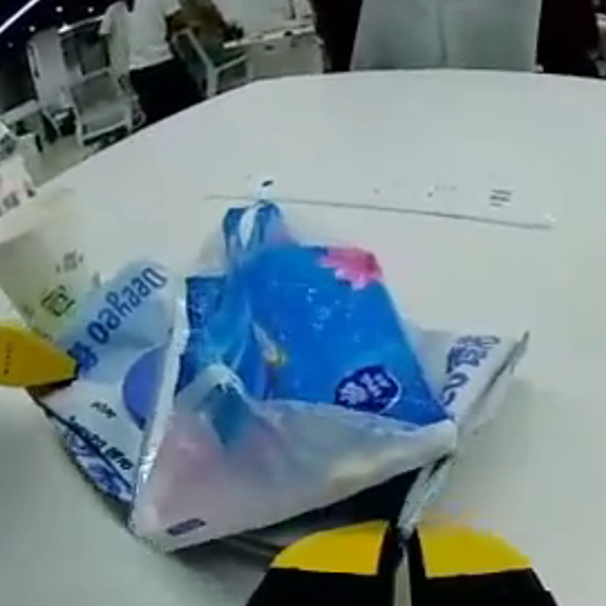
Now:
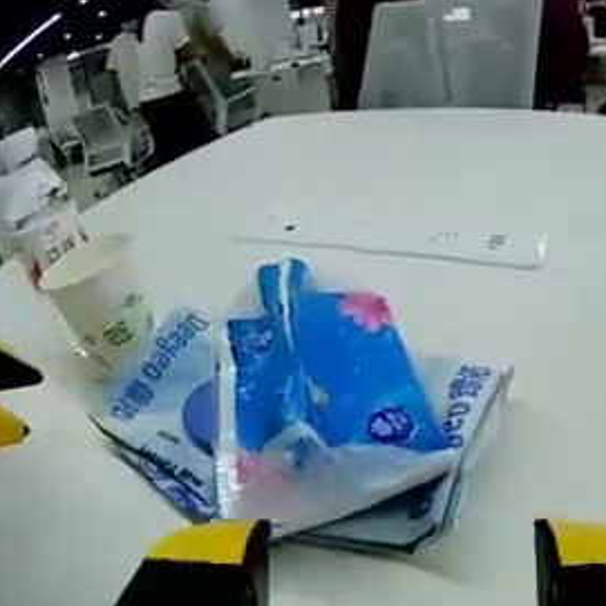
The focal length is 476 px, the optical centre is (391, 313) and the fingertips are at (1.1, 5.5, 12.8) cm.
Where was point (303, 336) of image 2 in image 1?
[263, 279]
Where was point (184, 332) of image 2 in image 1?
[138, 288]
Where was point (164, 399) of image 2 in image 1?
[107, 366]
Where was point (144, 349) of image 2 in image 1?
[90, 309]
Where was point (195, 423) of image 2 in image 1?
[135, 395]
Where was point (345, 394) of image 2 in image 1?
[311, 353]
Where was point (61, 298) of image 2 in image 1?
out of view
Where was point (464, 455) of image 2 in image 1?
[459, 433]
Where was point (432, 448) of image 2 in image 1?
[421, 420]
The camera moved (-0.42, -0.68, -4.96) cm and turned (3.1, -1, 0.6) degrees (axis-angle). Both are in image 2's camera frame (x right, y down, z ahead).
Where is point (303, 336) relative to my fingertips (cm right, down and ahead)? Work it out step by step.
Match in image 1: (263, 279)
Lens distortion: small
With the camera's turn undone = (263, 279) rotated by (-3.1, 1, -0.6) degrees = (272, 306)
Shift in x = 272 - 303 = -31 px
Pixels from centre = 272 - 391 = -119 px
Depth = (focal length * move right - pixels from centre * move ahead) / shift = (476 * (-0.42) - (-119) * (-4.96)) / (-31) = (-199.92 - 590.24) / (-31) = -790.16 / (-31) = 25.5 cm
Right of the camera = (x - centre x) * depth / focal length = (303 - 391) * 25.5 / 476 = -4.7 cm
Down from the camera = (y - centre y) * depth / focal length = (336 - 313) * 25.5 / 476 = 1.2 cm
Offset = (right, down, depth) - fingertips = (-4.7, 1.2, 25.5) - (1.1, 5.5, 12.8) = (-5.8, -4.3, 12.7) cm
Between the fingers? no
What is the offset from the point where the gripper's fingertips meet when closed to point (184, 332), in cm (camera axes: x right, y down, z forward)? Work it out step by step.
Match in image 1: (138, 288)
Lens distortion: too large to triangulate
Estimated depth ≈ 28.5 cm
Right of the camera ≈ -13.3 cm
Down from the camera ≈ 1.2 cm
Offset = (right, down, depth) - fingertips = (-13.3, 1.2, 28.5) - (1.1, 5.5, 12.8) = (-14.4, -4.3, 15.7) cm
Between the fingers? no
